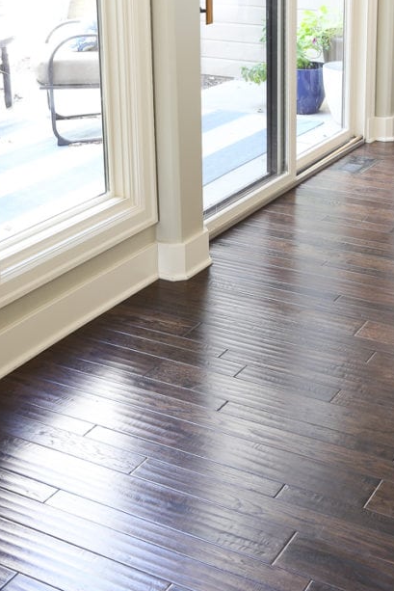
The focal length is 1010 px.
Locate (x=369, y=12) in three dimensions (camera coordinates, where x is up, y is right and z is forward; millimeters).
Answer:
(1571, 958, 5554)

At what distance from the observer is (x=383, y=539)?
2.40m

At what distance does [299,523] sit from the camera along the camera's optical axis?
246cm

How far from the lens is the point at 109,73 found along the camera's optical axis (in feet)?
11.8

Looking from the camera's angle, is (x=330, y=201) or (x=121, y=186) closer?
(x=121, y=186)

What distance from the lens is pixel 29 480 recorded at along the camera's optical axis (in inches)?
104

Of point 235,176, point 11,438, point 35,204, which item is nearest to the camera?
point 11,438

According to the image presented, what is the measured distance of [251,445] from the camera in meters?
2.79

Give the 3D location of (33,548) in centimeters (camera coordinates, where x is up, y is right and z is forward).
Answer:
(-59, -38, 238)

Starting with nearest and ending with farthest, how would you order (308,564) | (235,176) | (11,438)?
(308,564), (11,438), (235,176)

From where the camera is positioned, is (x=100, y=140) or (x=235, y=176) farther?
(x=235, y=176)

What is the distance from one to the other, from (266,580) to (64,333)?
4.63 ft

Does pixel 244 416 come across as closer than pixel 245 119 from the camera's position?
Yes

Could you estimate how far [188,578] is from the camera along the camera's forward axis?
228 centimetres

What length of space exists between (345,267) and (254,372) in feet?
3.17

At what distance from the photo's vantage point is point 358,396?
3032 millimetres

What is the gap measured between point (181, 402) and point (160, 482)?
42 cm

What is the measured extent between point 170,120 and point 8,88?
2.47 ft

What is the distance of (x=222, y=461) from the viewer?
8.90 ft

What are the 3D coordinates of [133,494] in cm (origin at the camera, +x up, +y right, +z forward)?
(-50, -16, 258)

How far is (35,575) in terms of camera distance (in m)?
2.29

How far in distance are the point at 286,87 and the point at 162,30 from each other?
4.28 ft

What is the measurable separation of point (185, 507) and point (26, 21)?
164 centimetres
